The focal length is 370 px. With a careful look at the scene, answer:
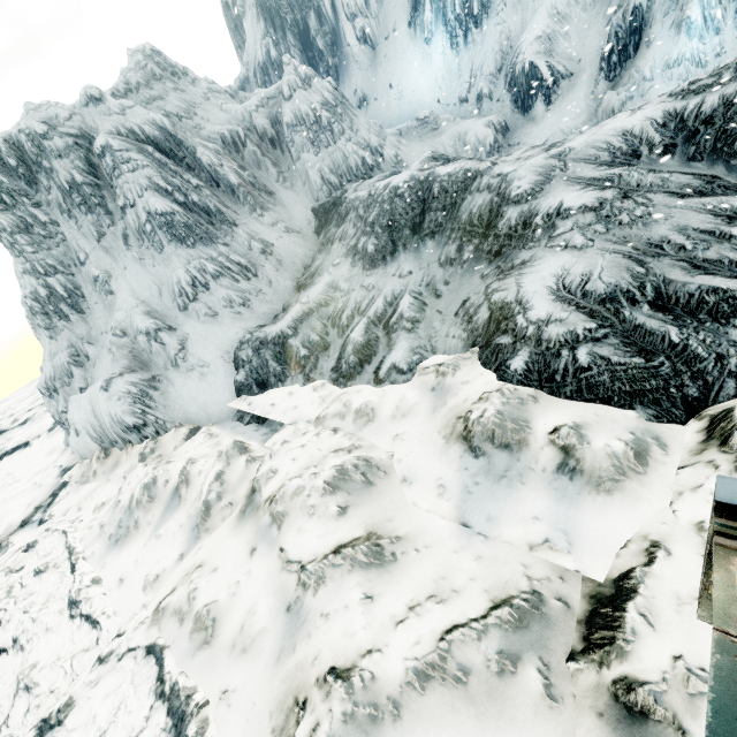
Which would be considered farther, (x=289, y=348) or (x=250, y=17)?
(x=250, y=17)

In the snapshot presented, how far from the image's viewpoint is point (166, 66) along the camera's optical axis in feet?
61.9

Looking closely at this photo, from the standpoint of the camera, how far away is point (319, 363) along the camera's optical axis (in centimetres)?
1142

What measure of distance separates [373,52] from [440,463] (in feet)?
96.6

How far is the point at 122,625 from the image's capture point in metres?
7.38

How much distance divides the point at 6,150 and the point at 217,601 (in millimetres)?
18865

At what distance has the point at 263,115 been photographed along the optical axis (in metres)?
18.5

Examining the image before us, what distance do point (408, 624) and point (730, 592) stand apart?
4181 mm

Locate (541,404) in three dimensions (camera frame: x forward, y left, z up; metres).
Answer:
(6.70, -3.15, -0.66)

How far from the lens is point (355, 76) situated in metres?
25.6

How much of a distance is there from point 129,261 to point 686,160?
1806cm

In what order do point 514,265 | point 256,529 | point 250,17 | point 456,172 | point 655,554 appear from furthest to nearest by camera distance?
point 250,17 → point 456,172 → point 514,265 → point 256,529 → point 655,554

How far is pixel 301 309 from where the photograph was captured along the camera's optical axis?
12.9m

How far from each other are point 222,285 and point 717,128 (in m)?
15.1

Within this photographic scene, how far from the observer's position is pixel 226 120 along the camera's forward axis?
736 inches

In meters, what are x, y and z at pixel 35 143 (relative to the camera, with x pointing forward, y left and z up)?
(14.44, 13.06, 8.82)

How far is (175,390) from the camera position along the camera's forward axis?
13.2 meters

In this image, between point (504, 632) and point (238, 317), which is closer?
point (504, 632)

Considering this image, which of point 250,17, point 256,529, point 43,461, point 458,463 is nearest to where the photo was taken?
point 458,463

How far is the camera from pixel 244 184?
54.3 ft

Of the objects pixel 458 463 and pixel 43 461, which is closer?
pixel 458 463

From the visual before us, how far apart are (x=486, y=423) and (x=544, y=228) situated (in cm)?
490

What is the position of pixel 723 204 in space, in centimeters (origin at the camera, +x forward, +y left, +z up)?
(696, -671, 310)
